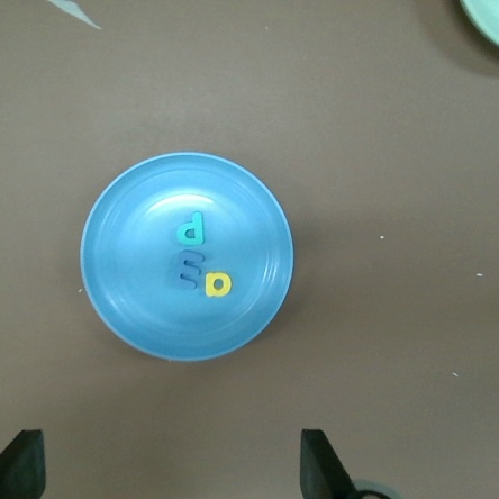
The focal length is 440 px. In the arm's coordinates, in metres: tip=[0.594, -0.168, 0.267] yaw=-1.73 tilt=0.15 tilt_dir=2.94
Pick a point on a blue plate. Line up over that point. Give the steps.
Blue plate: pixel (132, 270)
Where the gripper would land: (192, 272)
Gap right in the image: about -0.058 m
Gap up in the image: about 0.004 m
Image right, in the arm's axes = (cos(yaw), sin(yaw)) = (cos(-1.73), sin(-1.73)) = (-0.159, -0.987)
Image up, in the arm's axes = (-sin(yaw), cos(yaw)) = (0.987, -0.159)
Move = gap right * image right + gap up * image up = -0.058 * (-0.159, -0.987) + 0.004 * (0.987, -0.159) = (0.013, 0.057) m
New position = tip + move = (0.594, -0.168) + (0.013, 0.057) = (0.607, -0.111) m
Distance to move = sqrt(0.013^2 + 0.057^2) = 0.058 m
Lined up to begin with (within 0.02 m)? 0.058 >= 0.02, so no
